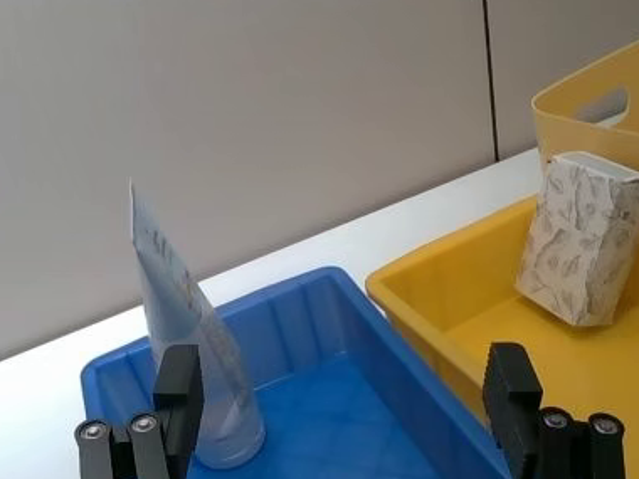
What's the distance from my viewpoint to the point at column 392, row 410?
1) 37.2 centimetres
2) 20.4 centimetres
1)

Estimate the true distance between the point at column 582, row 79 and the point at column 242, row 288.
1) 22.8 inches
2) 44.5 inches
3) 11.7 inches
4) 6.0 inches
3)

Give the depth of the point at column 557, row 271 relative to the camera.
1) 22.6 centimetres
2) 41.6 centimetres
2)

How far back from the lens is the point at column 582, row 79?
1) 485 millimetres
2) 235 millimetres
1)

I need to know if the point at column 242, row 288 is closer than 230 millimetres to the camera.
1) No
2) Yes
1)

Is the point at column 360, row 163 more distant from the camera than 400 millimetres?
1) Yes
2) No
1)

